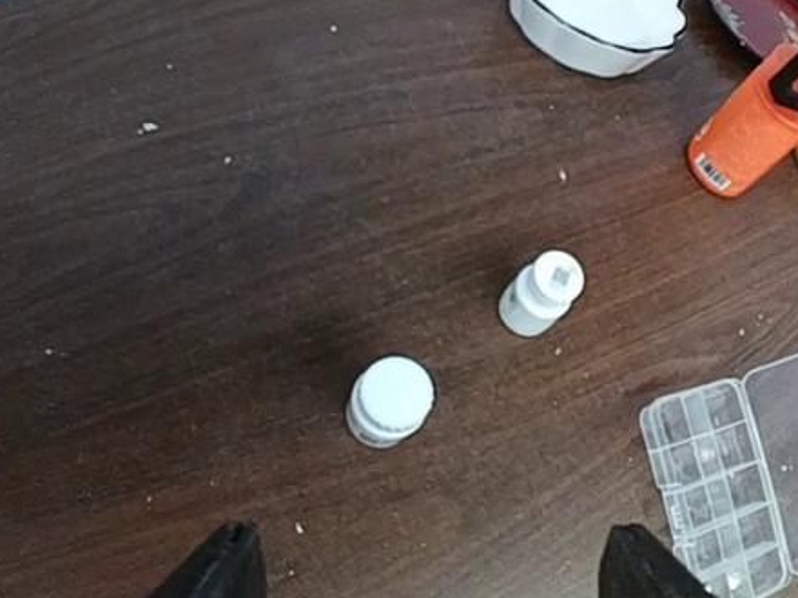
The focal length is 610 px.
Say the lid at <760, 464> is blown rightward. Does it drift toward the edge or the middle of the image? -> the edge
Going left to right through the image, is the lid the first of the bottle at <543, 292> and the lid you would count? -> no
